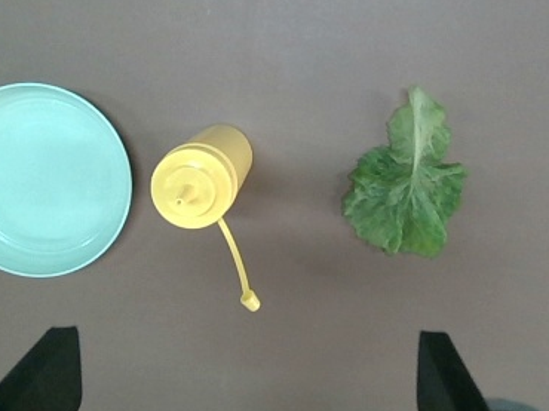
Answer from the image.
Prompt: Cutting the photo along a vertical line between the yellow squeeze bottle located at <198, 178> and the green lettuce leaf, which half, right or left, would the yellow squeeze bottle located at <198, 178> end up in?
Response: Left

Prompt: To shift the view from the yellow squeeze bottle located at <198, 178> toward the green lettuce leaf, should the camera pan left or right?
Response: Right

